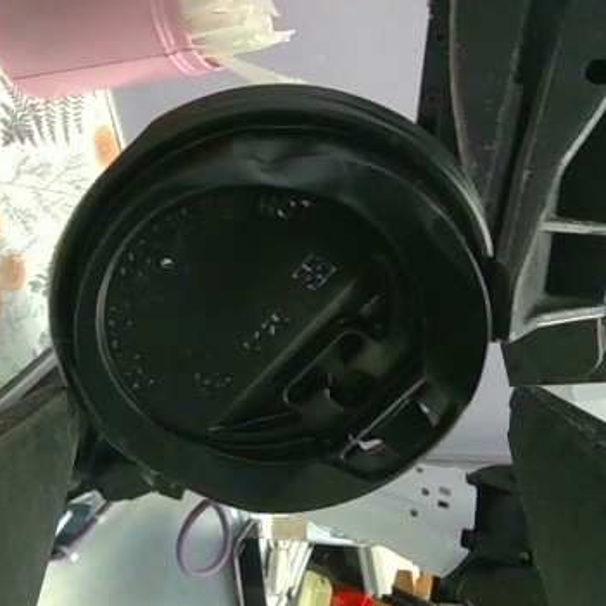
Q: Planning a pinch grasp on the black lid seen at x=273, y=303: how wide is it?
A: 80 mm.
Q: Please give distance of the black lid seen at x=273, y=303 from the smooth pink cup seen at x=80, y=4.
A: 459 mm.
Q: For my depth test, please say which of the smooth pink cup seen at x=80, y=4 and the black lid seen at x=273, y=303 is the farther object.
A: The smooth pink cup.
